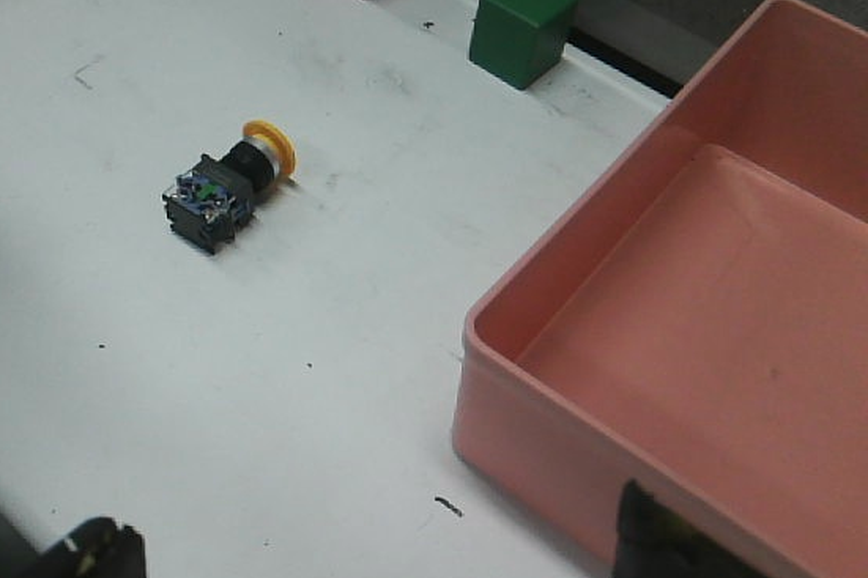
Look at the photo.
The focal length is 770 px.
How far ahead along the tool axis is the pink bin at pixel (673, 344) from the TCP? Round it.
Approx. 30 centimetres.
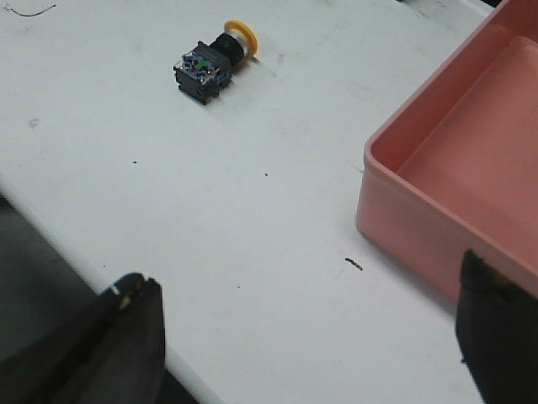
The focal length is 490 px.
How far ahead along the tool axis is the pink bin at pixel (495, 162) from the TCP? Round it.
Approx. 30 centimetres.
